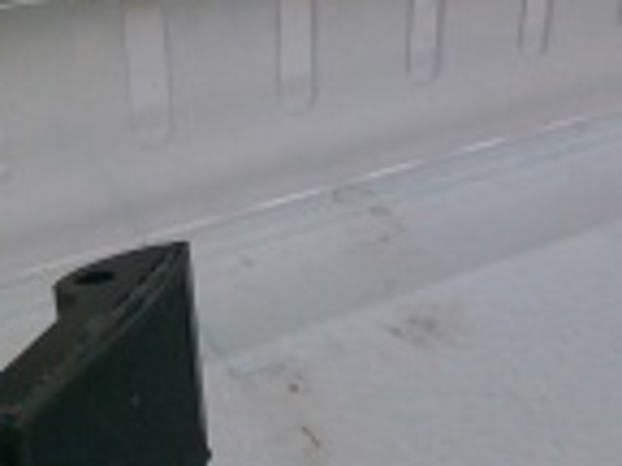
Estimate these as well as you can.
Input: Depth estimate for point (274, 118), please. In inches, please. Number only.
Output: 10.2
Input: Which is at a greater distance from the camera, point (222, 381) or point (170, 200)?
Output: point (170, 200)
Input: What's the camera's distance to the rack at (300, 62) in inches? Number only.
Output: 10.1
Input: Estimate the distance from the camera to point (36, 101). In inches, please. Number only.
Output: 9.2
Input: What's the distance from my viewpoint to point (403, 28) in inches? Number only.
Output: 10.3
Input: Point (511, 200) — depth in inches? Number only.
Output: 11.1
